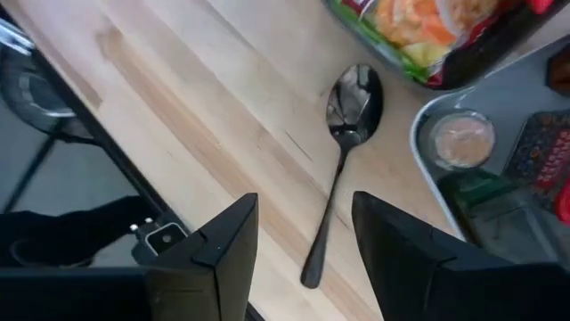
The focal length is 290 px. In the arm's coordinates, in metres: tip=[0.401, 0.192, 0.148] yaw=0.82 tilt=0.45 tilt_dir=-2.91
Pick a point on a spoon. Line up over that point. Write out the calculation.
Spoon: at (354, 107)
Going straight down, the gripper lands at: (360, 160)
Offset right in the image ≈ -0.003 m
Offset up in the image ≈ 0.044 m
Image right, in the arm's axes = (cos(yaw), sin(yaw)) = (cos(0.82), sin(0.82)) = (0.682, 0.731)
Image up, in the arm's axes = (-sin(yaw), cos(yaw)) = (-0.731, 0.682)
Move = offset right × image right + offset up × image up = -0.003 × (0.682, 0.731) + 0.044 × (-0.731, 0.682) = (-0.034, 0.028) m
Goal = tip + move = (0.401, 0.192) + (-0.034, 0.028) = (0.367, 0.220) m
Distance to move = √((-0.034)² + 0.028²) = 0.044 m
Lined up before moving (within 0.02 m)? 0.044 ≥ 0.02, so no
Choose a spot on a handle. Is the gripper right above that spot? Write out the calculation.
Handle: at (312, 273)
Going straight down, the gripper lands at: (360, 160)
Offset right in the image ≈ -0.041 m
Offset up in the image ≈ -0.110 m
Image right, in the arm's axes = (cos(yaw), sin(yaw)) = (cos(0.82), sin(0.82)) = (0.682, 0.731)
Image up, in the arm's axes = (-sin(yaw), cos(yaw)) = (-0.731, 0.682)
Move = offset right × image right + offset up × image up = -0.041 × (0.682, 0.731) + (-0.110) × (-0.731, 0.682) = (0.052, -0.105) m
Goal = tip + move = (0.401, 0.192) + (0.052, -0.105) = (0.453, 0.087) m
Distance to move = √(0.052² + (-0.105)²) = 0.117 m
Lined up (within 0.02 m)? 0.117 ≥ 0.02, so no
